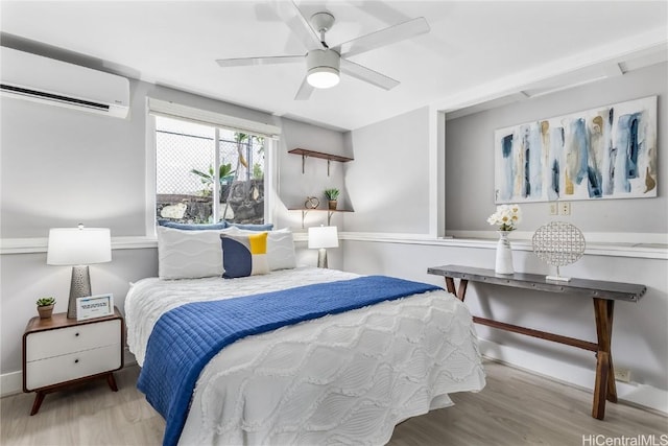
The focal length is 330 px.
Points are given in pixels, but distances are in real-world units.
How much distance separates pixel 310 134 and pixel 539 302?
9.89 ft

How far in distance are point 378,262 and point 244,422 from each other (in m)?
2.95

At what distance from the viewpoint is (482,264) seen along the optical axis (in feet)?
9.85

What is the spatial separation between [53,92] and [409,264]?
3.35 metres

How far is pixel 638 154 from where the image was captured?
2.47m

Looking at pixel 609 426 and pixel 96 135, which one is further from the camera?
pixel 96 135

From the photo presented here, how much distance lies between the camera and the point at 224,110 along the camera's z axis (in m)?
3.42

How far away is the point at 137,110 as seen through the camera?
2.87 metres

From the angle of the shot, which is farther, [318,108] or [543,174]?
[318,108]

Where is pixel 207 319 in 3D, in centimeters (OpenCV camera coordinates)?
(-58, 44, 151)

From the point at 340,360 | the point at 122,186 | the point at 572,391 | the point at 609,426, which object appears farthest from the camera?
the point at 122,186

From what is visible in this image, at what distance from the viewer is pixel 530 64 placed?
2.57m

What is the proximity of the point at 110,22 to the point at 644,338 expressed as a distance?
13.0ft

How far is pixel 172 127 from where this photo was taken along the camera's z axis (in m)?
3.17

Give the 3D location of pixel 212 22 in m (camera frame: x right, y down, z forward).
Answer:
(-0.75, -1.23, 2.05)

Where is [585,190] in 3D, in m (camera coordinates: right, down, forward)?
(2.07, -0.27, 2.74)

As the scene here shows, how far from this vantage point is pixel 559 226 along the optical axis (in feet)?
7.77

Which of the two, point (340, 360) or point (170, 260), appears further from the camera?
point (170, 260)

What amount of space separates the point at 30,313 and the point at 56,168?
107cm

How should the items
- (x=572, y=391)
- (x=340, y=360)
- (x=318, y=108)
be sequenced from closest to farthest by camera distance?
(x=340, y=360) → (x=572, y=391) → (x=318, y=108)

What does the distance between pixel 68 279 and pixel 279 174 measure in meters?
2.17

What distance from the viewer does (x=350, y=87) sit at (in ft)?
9.95

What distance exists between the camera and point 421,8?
6.28 ft
